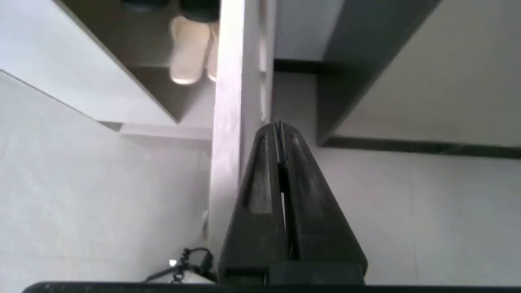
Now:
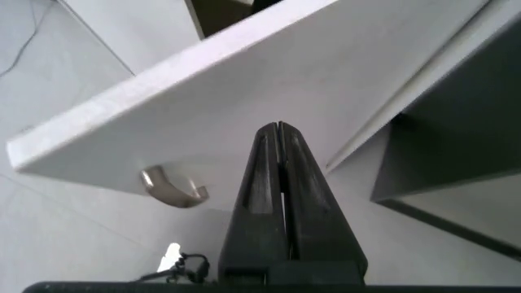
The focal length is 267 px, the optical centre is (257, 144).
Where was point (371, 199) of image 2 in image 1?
[317, 143]
